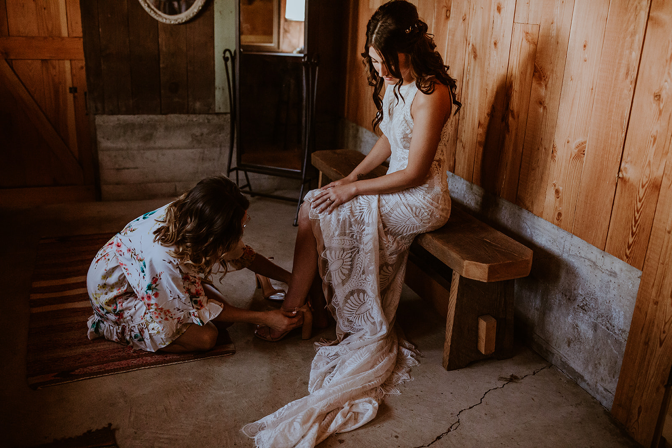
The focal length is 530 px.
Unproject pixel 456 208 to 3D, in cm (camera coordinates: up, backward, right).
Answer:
(7, -246, 55)

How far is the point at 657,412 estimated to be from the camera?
1.70 metres

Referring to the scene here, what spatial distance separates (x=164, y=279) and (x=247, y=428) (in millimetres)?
588

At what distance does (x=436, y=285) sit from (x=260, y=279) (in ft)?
2.79

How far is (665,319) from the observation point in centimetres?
163

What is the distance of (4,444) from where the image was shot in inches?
64.6

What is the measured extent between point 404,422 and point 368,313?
480 millimetres

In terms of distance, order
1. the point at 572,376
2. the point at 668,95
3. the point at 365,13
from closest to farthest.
the point at 668,95 < the point at 572,376 < the point at 365,13

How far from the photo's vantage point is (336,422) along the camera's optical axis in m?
1.77

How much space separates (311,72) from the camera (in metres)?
3.62

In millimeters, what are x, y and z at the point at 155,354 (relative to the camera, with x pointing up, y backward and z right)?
(-518, -2123, -718)

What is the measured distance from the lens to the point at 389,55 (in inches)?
80.3

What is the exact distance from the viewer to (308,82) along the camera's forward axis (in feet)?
11.6

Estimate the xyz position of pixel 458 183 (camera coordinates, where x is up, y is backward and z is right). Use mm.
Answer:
(206, -2701, 616)

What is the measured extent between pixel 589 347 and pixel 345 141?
2.56 m

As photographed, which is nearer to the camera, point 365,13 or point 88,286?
point 88,286

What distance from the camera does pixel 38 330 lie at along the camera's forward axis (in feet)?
7.34

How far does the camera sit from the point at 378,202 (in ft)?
7.04

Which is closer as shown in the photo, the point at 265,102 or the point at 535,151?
the point at 535,151

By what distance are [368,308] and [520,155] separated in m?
0.90

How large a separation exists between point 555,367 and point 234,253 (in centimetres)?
140

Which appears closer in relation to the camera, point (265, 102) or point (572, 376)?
point (572, 376)

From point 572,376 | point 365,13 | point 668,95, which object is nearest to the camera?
point 668,95
